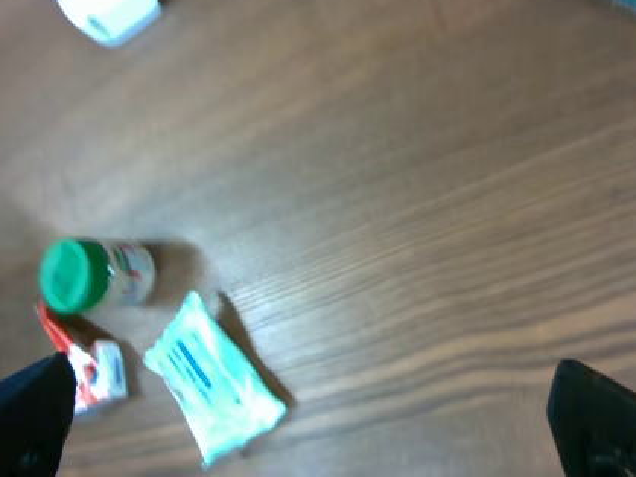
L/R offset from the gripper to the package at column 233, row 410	Left: 67 millimetres
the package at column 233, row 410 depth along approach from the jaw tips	230 millimetres
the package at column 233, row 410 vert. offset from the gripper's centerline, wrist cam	Down: 260 millimetres
